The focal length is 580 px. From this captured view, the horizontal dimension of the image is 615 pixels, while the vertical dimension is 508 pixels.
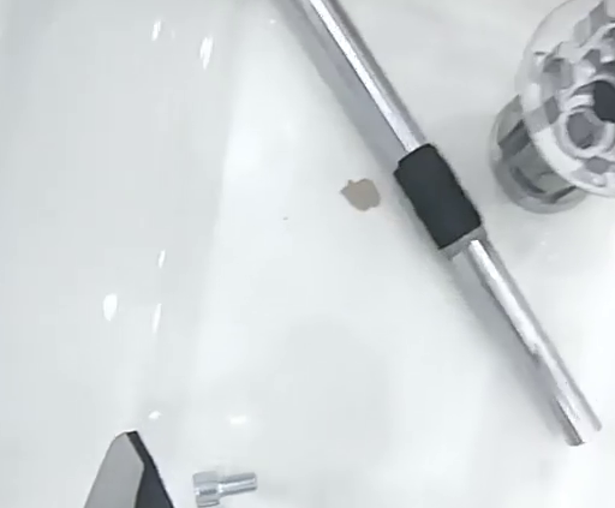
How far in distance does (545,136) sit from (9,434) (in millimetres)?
200

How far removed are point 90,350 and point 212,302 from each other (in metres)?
0.04

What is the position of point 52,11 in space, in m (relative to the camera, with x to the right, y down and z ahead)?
(-0.082, -0.078, 0.226)

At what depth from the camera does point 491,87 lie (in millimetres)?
218

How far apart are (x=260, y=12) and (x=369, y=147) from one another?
5.8cm

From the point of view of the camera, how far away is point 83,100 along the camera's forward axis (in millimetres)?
223

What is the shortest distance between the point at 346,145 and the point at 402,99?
0.03 metres

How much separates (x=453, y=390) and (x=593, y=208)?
8.9 centimetres

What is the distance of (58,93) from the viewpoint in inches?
8.79

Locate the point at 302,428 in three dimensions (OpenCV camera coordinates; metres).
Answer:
(-0.004, 0.064, 0.209)

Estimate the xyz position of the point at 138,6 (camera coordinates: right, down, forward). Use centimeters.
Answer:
(-5.5, -8.0, 22.5)

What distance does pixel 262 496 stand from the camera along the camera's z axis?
0.679ft

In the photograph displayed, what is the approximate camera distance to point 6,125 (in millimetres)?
223

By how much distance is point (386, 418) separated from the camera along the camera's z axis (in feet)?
0.68

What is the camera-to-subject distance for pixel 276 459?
8.20 inches

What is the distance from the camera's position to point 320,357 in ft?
0.69

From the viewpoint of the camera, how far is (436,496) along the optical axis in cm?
20.4

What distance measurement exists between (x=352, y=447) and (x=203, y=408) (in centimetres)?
5.4
